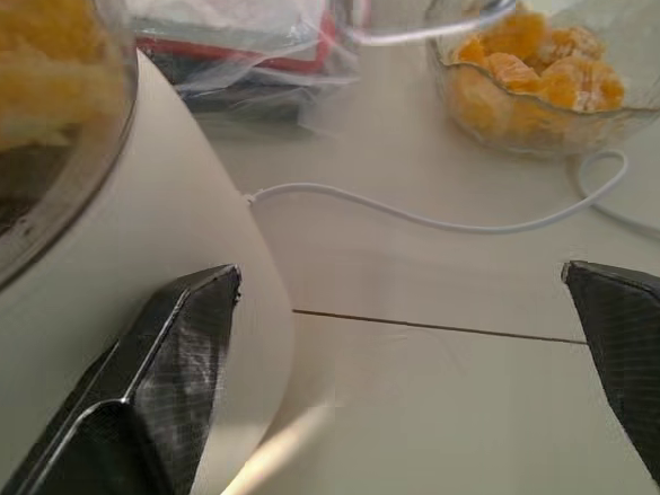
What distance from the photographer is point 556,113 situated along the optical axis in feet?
0.835

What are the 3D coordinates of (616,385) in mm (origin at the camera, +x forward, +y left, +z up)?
(82, -53, -25)

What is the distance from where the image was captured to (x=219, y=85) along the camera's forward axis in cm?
26.8

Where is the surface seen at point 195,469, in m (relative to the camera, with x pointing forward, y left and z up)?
(0.072, 0.022, -0.036)

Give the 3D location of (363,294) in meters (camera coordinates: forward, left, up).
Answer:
(0.248, -0.019, -0.026)

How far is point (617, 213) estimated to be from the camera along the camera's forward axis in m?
0.280

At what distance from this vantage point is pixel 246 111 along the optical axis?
0.938ft

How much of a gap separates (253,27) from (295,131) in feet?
0.225

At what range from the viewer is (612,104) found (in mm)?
278

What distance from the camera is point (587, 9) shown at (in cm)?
31.8

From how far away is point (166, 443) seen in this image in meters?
0.064

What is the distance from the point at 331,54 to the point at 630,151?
21.6 cm

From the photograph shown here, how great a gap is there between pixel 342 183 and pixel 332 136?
3.9cm

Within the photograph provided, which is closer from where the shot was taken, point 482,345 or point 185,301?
point 185,301

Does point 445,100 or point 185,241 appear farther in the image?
point 445,100

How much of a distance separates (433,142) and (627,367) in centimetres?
24.2

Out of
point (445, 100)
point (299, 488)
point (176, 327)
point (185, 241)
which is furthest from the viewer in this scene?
point (445, 100)

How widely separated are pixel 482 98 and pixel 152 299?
0.249 meters

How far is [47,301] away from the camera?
0.069 meters

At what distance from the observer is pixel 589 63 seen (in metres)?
0.293

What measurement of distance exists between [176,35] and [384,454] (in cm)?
25.0

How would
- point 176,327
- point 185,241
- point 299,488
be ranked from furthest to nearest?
point 299,488, point 185,241, point 176,327

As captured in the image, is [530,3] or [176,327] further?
[530,3]
